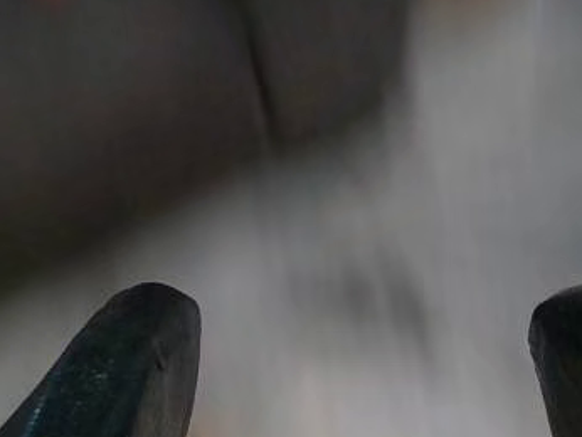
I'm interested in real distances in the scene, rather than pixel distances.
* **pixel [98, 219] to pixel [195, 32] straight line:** 27 centimeters
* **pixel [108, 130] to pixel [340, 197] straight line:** 28 centimeters
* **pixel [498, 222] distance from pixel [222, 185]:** 35 centimeters
